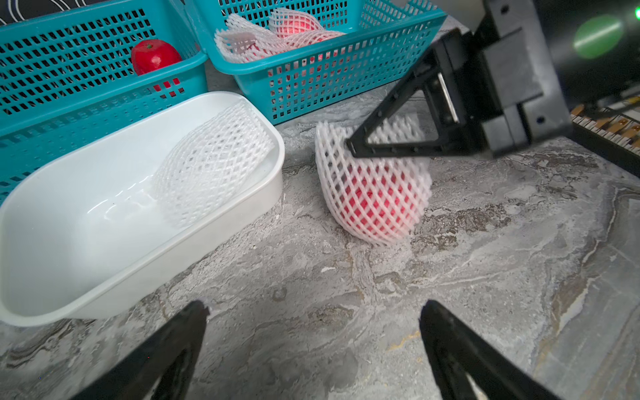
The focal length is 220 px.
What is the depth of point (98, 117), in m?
0.237
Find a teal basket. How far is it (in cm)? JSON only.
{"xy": [54, 109], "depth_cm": 20.5}
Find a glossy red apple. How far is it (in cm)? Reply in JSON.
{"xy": [154, 54], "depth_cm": 33.5}
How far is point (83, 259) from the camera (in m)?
0.233
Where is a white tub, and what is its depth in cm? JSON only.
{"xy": [92, 249], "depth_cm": 24.1}
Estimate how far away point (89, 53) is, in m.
0.360
